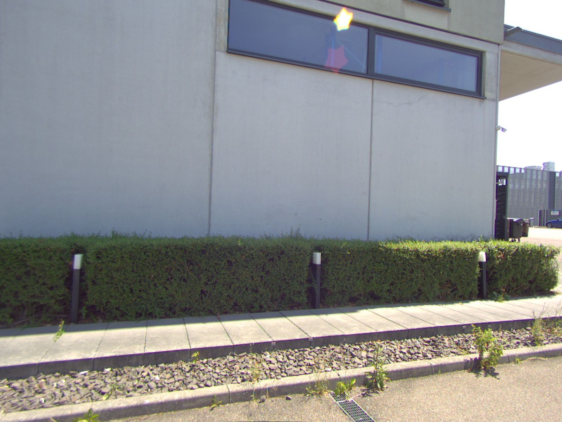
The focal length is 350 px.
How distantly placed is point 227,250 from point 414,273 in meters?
2.83

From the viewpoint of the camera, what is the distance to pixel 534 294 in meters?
6.10

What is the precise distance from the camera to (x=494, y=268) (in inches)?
230

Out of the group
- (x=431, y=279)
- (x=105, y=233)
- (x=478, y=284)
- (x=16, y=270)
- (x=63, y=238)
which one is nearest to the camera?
(x=16, y=270)

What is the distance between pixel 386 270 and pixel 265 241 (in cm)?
180

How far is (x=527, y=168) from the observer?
58955mm

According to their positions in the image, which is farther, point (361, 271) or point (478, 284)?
point (478, 284)

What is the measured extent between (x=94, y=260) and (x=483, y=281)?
5901 millimetres

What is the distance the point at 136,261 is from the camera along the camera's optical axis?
12.7ft

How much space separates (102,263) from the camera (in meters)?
3.75

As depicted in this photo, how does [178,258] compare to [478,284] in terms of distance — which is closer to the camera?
[178,258]

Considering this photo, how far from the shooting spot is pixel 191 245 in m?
4.09

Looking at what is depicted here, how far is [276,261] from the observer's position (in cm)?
448

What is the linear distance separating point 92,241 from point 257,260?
209 centimetres

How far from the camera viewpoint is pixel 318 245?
483 cm

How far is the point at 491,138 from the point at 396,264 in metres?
4.16

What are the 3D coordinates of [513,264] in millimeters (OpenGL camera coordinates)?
(3902, -869, -5953)

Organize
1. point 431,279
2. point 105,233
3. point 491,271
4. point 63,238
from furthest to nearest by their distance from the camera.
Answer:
point 491,271 > point 431,279 > point 105,233 > point 63,238

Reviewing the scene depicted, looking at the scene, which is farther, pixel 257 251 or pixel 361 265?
pixel 361 265

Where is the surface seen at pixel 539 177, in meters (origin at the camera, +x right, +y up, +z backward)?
(43.51, 5.35, -59.91)

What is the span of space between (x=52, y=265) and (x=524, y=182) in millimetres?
69637

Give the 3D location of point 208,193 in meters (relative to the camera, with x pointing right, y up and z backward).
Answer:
(-1.15, 0.27, -5.39)

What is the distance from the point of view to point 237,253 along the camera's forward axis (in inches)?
170
